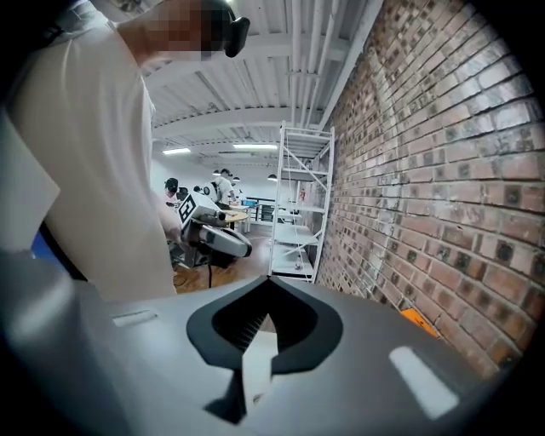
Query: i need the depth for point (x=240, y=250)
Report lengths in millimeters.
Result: 223 mm.
